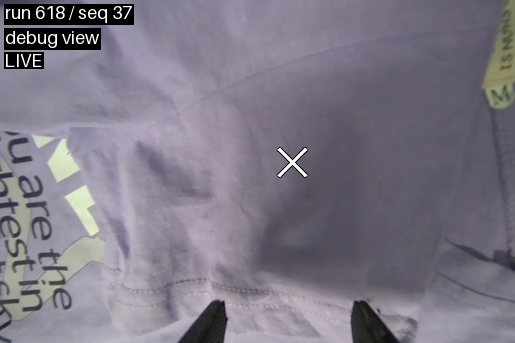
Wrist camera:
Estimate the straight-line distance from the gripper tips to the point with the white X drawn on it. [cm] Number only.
6.1
